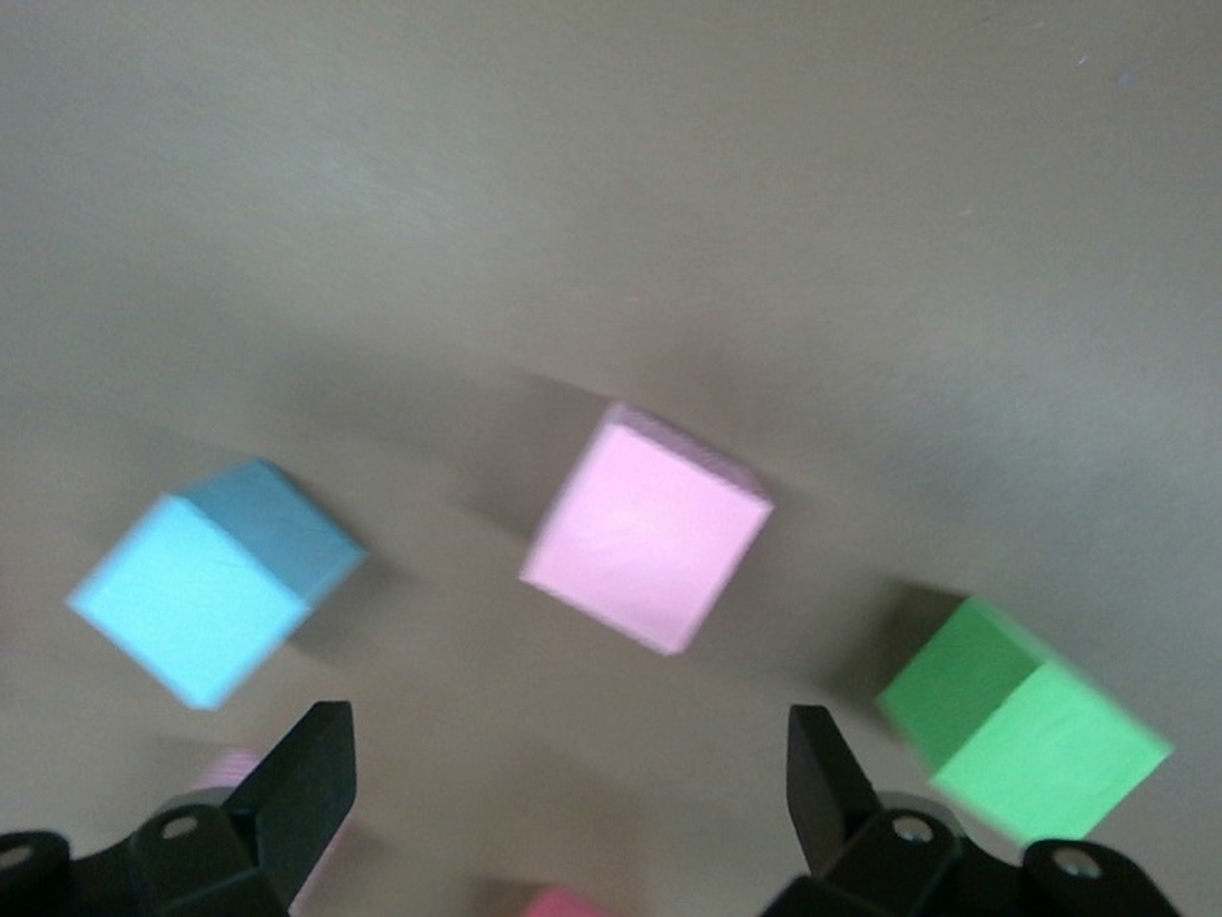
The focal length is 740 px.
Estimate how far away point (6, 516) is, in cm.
31.8
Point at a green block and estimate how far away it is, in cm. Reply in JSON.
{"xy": [1020, 740], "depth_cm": 26.8}
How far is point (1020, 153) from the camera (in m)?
0.277
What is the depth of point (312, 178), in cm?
28.4
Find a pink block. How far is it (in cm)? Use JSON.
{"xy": [655, 516], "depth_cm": 25.0}
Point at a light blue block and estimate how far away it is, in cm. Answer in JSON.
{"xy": [231, 558], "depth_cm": 25.5}
